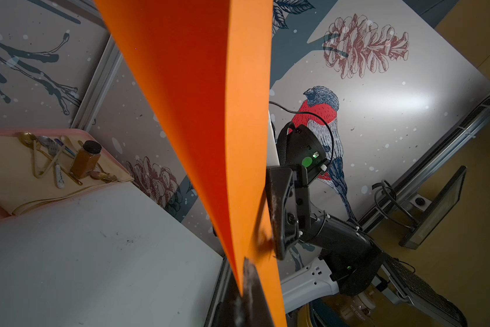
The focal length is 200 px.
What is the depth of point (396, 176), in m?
0.65
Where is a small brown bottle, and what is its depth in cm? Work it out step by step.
Position in the image: (88, 156)
Edges: (77, 178), (95, 141)
Size in pixels = √((95 − 77)² + (178 − 141)²) = 41 px
Real size ≈ 11.7 cm
Depth = focal length × real size / size in pixels = 200 × 11.7 / 41 = 57.1 cm
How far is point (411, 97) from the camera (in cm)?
59.6
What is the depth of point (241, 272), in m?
0.08
